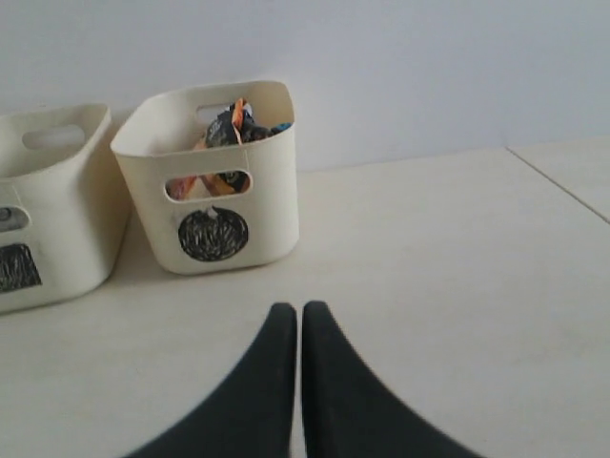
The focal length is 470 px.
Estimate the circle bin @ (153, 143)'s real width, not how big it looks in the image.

15.6 cm

